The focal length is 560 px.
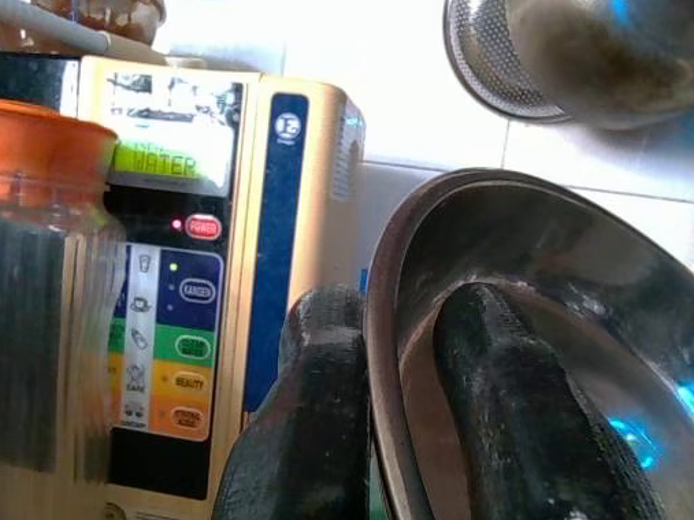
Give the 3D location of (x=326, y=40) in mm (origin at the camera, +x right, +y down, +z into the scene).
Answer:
(-18, -186, 476)

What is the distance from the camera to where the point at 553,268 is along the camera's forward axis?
193 millimetres

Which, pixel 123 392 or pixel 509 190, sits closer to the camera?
pixel 509 190

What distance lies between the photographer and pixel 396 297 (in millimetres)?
97

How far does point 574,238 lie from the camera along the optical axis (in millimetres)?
188

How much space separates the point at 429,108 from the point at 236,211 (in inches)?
9.49

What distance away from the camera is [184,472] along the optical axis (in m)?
0.298

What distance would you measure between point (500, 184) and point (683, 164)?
36.5cm

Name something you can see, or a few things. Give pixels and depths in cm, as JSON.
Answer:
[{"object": "metal strainer", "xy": [487, 45], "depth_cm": 42.1}]

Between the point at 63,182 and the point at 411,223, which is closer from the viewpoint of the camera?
the point at 411,223

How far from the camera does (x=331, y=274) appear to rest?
0.317 meters

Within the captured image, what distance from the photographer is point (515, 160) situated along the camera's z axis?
462 millimetres

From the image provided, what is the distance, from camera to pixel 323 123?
0.285m

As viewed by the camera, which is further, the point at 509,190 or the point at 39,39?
the point at 39,39

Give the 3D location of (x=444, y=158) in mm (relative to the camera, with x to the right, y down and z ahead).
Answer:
(82, -86, 469)

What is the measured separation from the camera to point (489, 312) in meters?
0.086

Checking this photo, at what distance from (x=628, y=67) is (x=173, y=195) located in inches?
10.93

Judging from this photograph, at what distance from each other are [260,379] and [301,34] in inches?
12.45
